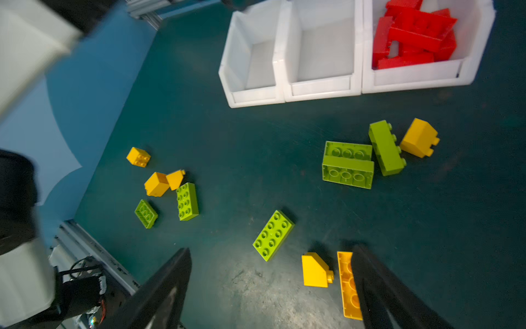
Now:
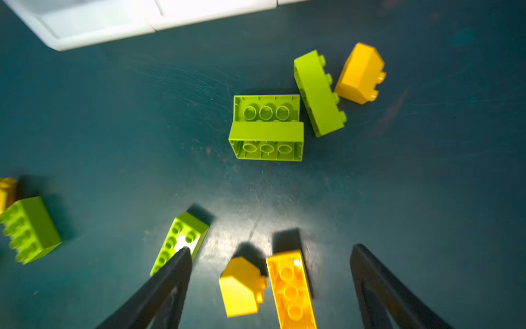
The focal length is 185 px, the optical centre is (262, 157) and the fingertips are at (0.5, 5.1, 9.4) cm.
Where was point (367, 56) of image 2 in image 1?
[422, 126]
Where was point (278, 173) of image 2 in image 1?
[351, 196]
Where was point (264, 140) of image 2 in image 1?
[345, 168]
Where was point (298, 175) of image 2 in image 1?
[367, 201]
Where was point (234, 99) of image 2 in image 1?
[326, 143]
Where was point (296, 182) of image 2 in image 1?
[364, 205]
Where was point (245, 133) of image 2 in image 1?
[332, 162]
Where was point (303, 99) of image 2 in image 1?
[374, 148]
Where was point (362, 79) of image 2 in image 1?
[418, 140]
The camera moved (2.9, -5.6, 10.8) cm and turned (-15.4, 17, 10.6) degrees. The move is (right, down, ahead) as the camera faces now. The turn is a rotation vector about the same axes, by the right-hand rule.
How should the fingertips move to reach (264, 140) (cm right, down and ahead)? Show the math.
Same point in image 1: (345, 168)
Lens distortion: small, but non-square pixels can throw off triangulation
Depth ~ 15.5 cm
Right of the camera = (x - centre x) * depth / focal length = (264 - 262) * 15.5 / 185 = 0.2 cm
Down from the camera = (y - centre y) * depth / focal length = (140 - 157) * 15.5 / 185 = -1.4 cm
From the fingertips = (right, down, depth) - fingertips = (0.2, -1.4, 15.5) - (0.5, 5.1, 9.4) = (-0.3, -6.5, 6.1) cm
Is that point where the fingertips would close? no
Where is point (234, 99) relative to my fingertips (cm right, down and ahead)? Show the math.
Same point in image 1: (326, 143)
Lens distortion: small
Without the rotation = (326, 143) rotated by (15.4, -17, -10.6) degrees = (263, 86)
Parallax in x = 263 - 234 = 29 px
Pixels from centre = 263 - 262 = 1 px
Depth = (focal length * move right - pixels from centre * move ahead) / parallax = (185 * 2.9 - 1 * 10.8) / 29 = (536.5 - 10.8) / 29 = 525.7 / 29 = 18.1 cm
Right of the camera ~ -2.7 cm
Down from the camera ~ -5.3 cm
From the fingertips = (right, down, depth) - fingertips = (-2.7, -5.3, 18.1) - (0.5, 5.1, 9.4) = (-3.2, -10.4, 8.7) cm
Is that point where the fingertips would close? no
